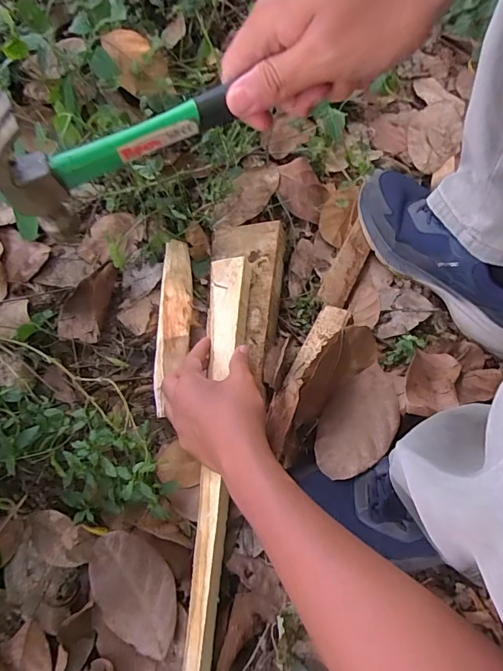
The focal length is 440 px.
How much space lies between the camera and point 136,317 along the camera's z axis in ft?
1.678

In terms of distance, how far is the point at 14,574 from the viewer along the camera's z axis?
394mm

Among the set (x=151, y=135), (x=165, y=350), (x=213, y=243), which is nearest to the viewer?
(x=151, y=135)

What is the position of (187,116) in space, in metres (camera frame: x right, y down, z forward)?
(-0.038, -0.128, 0.254)

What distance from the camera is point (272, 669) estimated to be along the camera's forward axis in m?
0.378

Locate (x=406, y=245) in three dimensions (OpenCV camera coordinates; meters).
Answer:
(0.187, -0.109, 0.526)

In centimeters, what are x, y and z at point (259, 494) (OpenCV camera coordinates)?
(0.5, 11.4, 31.1)

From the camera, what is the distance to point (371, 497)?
0.391 meters

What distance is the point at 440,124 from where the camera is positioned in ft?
2.143

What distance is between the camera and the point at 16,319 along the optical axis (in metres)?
0.466

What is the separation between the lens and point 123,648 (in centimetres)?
38.1

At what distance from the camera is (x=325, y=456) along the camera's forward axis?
0.426 m

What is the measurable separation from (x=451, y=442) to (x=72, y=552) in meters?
0.347

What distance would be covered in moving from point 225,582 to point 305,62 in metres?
0.411

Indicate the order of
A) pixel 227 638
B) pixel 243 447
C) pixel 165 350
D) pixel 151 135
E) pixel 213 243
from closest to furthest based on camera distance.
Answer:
1. pixel 151 135
2. pixel 243 447
3. pixel 227 638
4. pixel 165 350
5. pixel 213 243

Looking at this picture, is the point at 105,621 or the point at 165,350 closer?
the point at 105,621

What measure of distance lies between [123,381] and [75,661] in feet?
0.839

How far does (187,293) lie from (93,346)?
12.3 centimetres

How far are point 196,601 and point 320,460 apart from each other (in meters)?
0.165

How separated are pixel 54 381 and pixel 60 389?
12 millimetres

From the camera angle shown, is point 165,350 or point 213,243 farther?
point 213,243

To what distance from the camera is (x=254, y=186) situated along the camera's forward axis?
562 millimetres

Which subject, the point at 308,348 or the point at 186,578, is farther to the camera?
the point at 308,348
